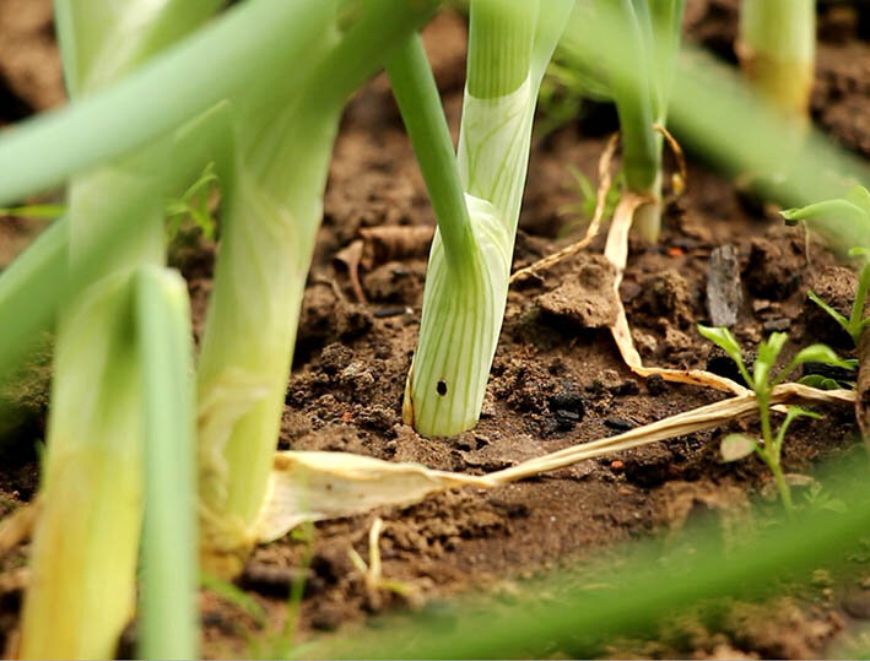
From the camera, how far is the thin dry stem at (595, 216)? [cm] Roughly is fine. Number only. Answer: 54
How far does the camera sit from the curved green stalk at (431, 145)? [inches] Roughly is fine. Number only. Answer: 16
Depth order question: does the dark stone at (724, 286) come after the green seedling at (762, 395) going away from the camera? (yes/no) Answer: yes
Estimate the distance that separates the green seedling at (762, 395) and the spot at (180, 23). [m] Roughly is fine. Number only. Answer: 0.16
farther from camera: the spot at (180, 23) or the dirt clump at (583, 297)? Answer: dirt clump at (583, 297)
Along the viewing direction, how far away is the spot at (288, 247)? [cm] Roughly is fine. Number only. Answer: 39
